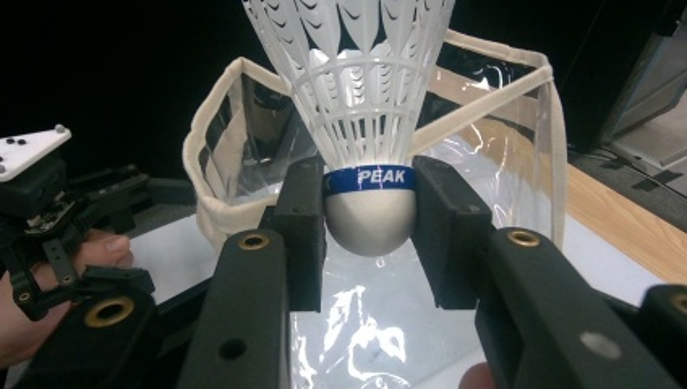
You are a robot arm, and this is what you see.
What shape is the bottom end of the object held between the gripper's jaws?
It is rounded, like a dome.
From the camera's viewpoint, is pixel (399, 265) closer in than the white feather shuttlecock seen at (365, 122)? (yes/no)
No.
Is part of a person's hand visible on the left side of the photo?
Yes, part of a hand can be seen at the left edge.
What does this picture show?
A black gripper holds a white shuttlecock with a blue band in front of a clear plastic container with cream-coloured edges.
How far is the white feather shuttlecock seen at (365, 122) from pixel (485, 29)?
1.177 meters
